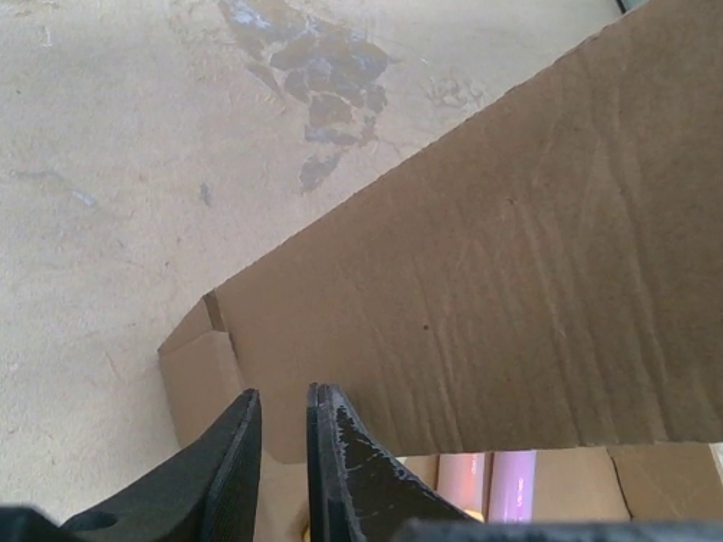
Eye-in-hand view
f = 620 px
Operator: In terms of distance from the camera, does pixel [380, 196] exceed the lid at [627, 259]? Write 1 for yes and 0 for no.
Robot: 1
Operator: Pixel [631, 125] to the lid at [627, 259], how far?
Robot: About 2.0 cm
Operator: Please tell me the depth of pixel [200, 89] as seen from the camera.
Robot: About 29.0 cm
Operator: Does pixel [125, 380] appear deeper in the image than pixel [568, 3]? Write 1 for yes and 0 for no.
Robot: 0
